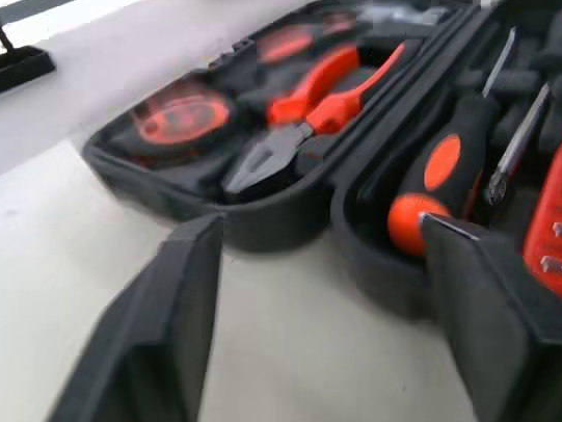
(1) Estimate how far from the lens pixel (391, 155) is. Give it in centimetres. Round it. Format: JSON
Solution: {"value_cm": 15}
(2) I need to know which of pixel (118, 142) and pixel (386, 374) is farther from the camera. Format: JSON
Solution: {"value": "pixel (118, 142)"}
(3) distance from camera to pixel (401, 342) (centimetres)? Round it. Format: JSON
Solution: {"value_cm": 12}
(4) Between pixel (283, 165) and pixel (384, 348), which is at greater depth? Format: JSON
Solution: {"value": "pixel (283, 165)"}
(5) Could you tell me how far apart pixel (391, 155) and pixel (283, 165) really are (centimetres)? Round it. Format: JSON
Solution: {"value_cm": 4}
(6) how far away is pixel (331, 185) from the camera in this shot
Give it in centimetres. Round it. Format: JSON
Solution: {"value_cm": 15}
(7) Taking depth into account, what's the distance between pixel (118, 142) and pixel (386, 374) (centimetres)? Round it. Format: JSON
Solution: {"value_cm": 17}
